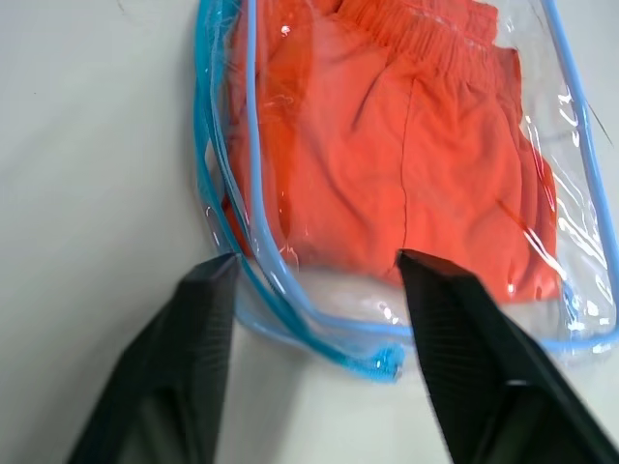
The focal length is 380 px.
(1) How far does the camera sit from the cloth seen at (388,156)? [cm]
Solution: 15.2 cm from the camera.
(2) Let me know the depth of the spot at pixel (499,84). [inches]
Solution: Close to 7.9 in.
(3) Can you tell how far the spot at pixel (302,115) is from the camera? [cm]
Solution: I'd estimate 13.6 cm.
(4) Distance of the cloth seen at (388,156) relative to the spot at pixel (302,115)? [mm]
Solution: About 39 mm apart.
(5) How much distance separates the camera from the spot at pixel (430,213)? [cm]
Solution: It's about 15.2 cm away.
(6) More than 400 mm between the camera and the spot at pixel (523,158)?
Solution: no
